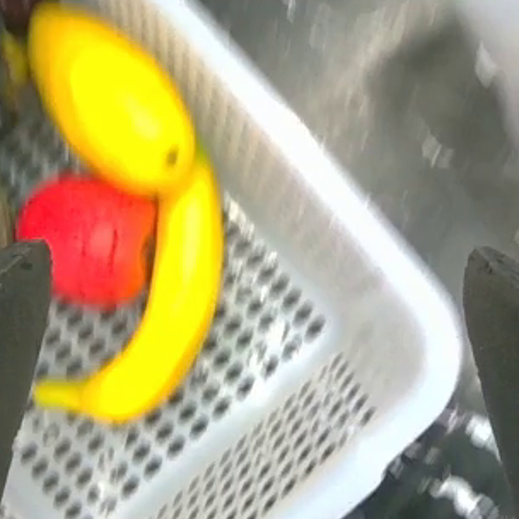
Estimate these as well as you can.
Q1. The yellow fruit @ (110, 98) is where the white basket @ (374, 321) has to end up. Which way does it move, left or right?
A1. left

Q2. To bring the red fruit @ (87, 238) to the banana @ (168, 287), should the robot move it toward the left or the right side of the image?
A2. right

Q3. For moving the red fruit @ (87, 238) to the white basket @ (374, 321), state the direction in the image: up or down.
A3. down

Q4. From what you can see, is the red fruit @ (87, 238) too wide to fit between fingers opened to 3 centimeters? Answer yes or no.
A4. yes

